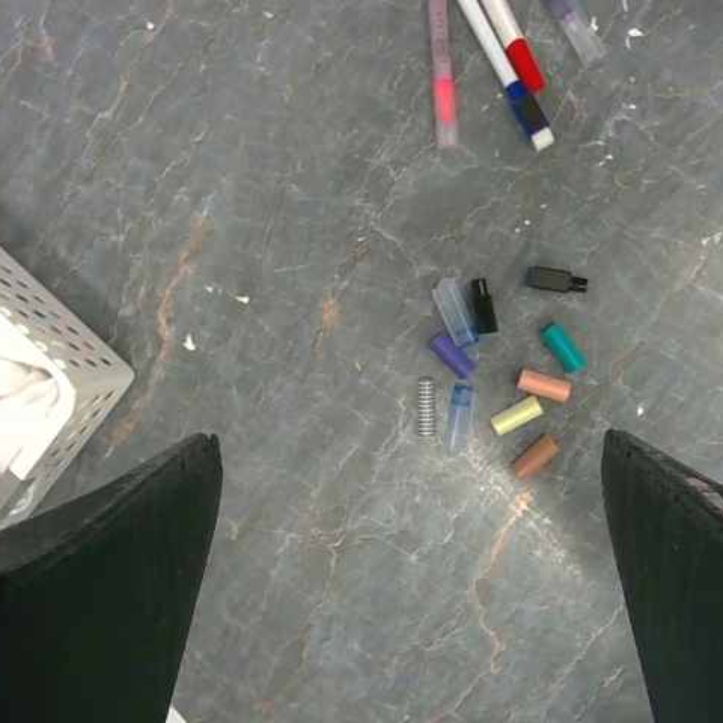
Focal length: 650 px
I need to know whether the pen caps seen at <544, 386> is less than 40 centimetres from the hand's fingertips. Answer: yep
